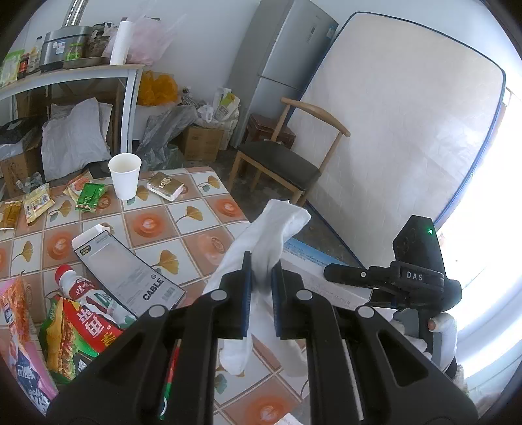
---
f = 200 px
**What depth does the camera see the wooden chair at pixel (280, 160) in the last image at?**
1.004 meters

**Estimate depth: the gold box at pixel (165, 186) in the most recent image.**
0.409 meters

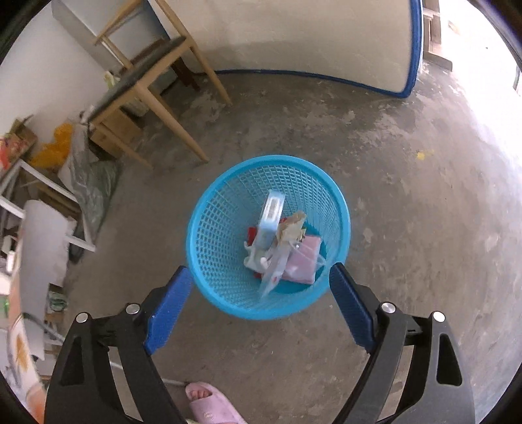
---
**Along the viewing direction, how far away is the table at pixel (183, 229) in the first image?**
0.376 meters

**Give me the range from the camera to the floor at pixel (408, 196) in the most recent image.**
0.399 meters

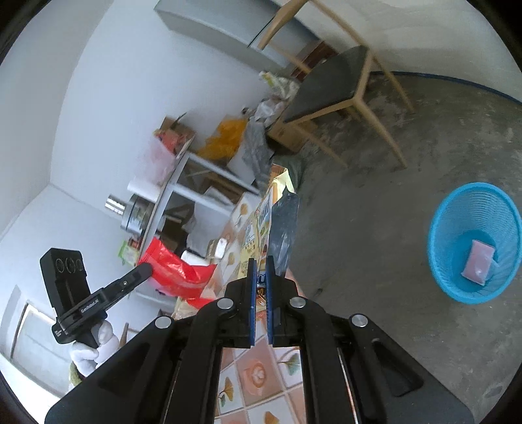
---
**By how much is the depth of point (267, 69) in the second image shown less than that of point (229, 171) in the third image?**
0.978 meters

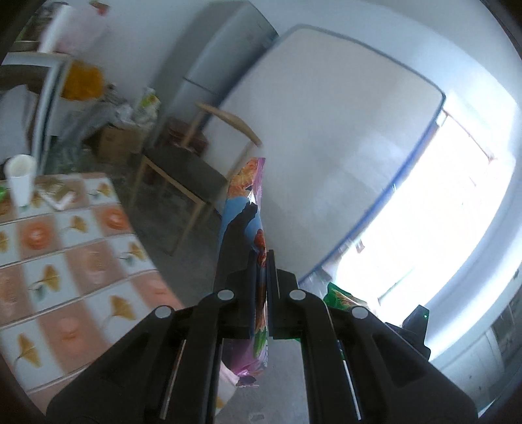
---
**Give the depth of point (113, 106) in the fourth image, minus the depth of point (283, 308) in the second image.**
0.685 meters

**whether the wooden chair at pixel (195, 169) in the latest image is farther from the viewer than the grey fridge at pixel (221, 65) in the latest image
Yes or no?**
no

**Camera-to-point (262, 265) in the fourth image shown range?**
0.120 meters

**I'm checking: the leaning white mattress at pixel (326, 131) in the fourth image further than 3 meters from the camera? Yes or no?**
no

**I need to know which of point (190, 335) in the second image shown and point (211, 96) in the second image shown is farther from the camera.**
point (211, 96) in the second image shown

